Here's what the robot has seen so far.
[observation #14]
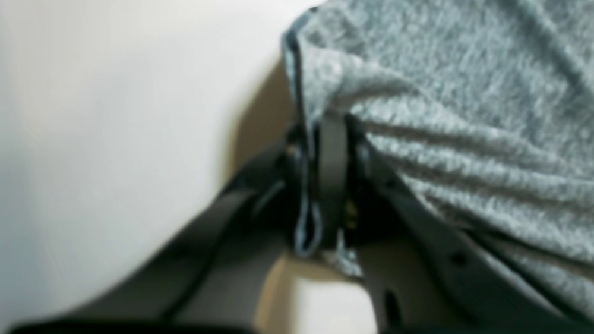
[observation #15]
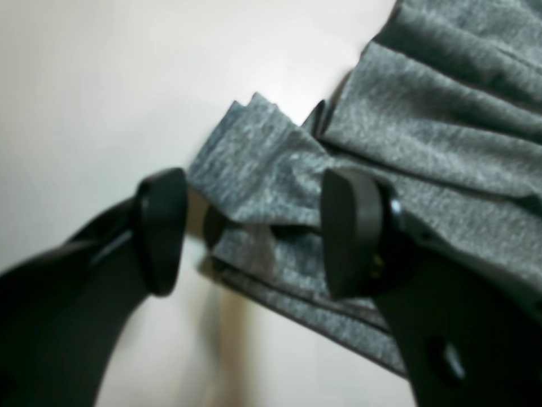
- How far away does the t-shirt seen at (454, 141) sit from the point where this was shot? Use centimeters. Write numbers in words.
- Twenty centimetres.
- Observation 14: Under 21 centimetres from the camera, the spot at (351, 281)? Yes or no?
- Yes.
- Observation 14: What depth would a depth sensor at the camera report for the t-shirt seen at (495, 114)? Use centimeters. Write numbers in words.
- Fourteen centimetres.
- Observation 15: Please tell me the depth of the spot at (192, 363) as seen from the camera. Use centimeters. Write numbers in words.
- Sixteen centimetres.
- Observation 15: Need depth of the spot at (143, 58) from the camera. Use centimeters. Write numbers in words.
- Eighteen centimetres.
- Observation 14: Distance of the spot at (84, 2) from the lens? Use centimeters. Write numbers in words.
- Thirteen centimetres.
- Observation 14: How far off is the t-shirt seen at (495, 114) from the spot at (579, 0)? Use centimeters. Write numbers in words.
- Seven centimetres.
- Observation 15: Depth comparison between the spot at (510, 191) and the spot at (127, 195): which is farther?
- The spot at (510, 191).
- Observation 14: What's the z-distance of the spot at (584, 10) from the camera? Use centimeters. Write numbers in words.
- Fourteen centimetres.
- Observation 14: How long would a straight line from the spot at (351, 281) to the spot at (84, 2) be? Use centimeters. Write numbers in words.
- Sixteen centimetres.
